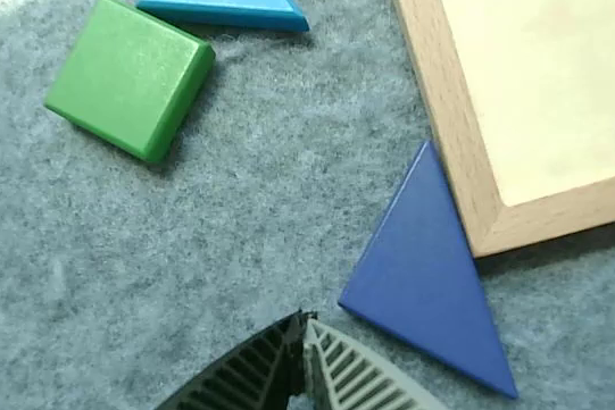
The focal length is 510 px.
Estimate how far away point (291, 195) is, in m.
0.14
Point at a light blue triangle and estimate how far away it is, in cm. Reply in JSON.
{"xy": [227, 2], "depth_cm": 13.5}
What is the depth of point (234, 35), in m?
0.14
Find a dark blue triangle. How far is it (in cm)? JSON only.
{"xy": [423, 275], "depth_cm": 12.4}
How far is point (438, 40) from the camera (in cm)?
13.3
